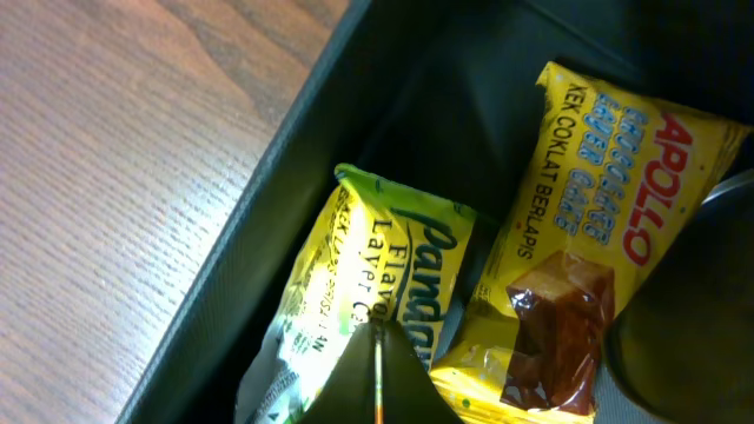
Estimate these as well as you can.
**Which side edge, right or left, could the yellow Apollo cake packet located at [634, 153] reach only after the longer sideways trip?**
Left

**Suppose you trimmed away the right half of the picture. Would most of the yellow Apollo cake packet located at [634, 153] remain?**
No

